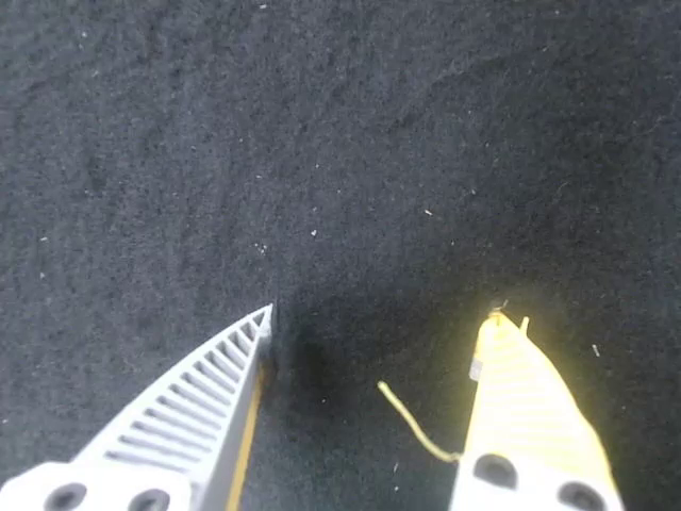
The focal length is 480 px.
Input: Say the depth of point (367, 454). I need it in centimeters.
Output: Somewhere near 13.4 centimeters.
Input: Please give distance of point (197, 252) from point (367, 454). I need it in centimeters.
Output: Just about 7.4 centimeters.
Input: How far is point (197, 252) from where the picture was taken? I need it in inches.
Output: Close to 5.5 inches.
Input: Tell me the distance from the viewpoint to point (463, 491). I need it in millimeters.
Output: Roughly 73 millimeters.
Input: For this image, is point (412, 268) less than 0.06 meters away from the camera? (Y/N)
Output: N.
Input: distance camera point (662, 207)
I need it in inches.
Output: Close to 5.3 inches.
